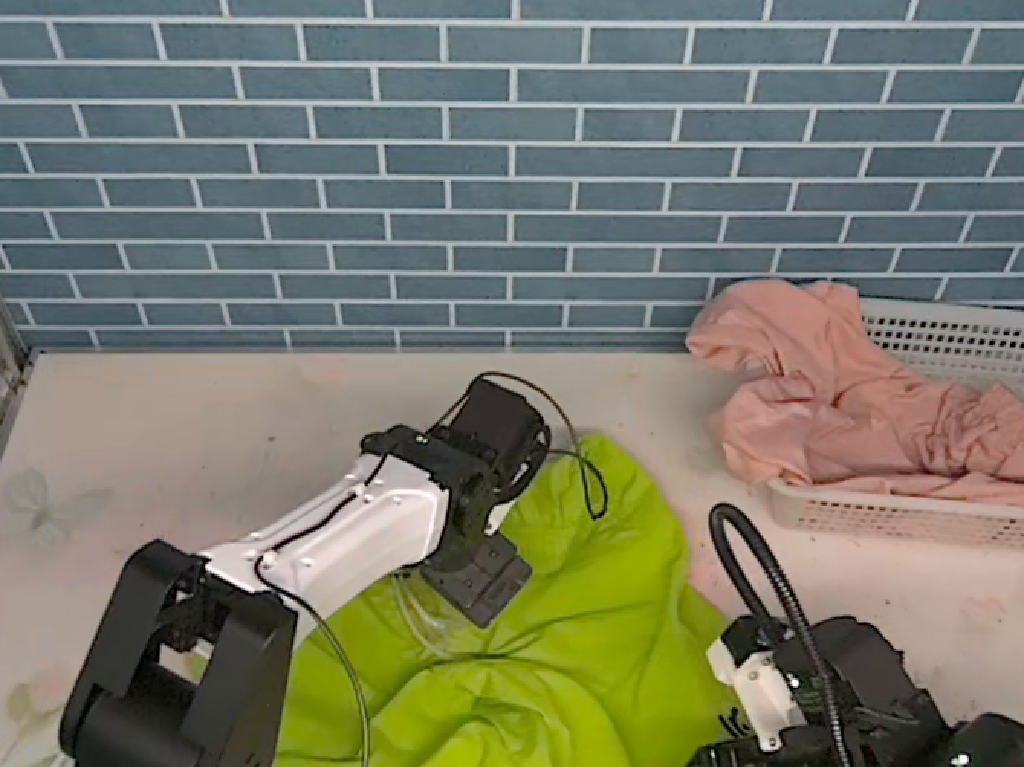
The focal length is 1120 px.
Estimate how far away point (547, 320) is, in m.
1.257
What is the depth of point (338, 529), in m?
0.637
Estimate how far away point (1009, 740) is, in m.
0.616
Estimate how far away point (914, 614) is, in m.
1.036
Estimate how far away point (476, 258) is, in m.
1.193
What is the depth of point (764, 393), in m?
1.038
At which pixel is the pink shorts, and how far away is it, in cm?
(801, 394), 110.2 cm
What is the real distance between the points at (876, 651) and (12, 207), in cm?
93.6
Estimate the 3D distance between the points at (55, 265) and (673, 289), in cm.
66.4
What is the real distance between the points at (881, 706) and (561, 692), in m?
0.316
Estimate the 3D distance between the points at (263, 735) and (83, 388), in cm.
77.8
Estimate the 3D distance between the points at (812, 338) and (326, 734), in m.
0.618
